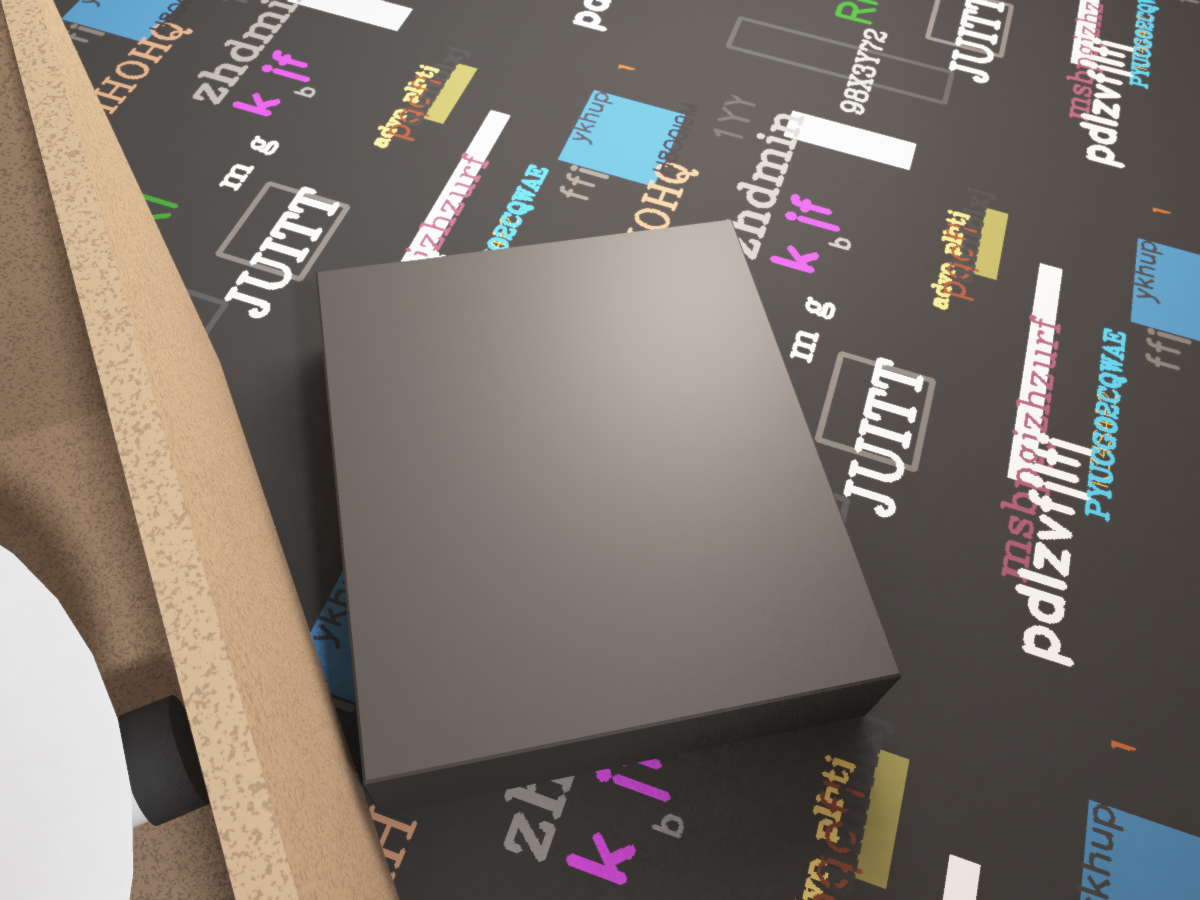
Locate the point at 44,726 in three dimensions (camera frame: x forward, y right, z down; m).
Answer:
(0.201, -0.110, 0.055)

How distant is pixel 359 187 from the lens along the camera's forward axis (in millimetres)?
424

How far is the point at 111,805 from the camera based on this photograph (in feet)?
0.634

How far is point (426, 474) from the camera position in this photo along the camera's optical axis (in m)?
0.310

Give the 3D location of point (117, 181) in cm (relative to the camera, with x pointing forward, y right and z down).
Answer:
(24.1, -11.4, -6.3)

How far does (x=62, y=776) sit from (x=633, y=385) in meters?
0.195

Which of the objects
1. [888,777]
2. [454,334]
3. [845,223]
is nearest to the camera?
[888,777]

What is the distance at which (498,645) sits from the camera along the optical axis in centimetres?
28.3

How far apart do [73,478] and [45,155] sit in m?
0.181

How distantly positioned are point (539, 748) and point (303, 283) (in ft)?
0.707

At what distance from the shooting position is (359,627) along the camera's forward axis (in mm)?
284

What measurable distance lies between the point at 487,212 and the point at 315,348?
9.3cm

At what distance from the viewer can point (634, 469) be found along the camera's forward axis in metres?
0.315

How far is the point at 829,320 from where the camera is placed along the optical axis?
15.72 inches

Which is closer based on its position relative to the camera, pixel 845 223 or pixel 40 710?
pixel 40 710

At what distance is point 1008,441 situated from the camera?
37.4 cm

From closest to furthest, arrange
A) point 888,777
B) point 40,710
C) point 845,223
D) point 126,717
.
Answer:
point 40,710 < point 126,717 < point 888,777 < point 845,223

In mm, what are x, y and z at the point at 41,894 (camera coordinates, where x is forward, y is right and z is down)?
(193, -106, 84)

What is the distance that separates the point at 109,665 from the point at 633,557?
0.164 m

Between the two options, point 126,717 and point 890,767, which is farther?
point 890,767

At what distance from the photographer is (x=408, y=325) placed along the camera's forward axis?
1.111ft

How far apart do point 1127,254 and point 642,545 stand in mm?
265

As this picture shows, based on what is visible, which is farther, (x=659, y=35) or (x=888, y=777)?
(x=659, y=35)
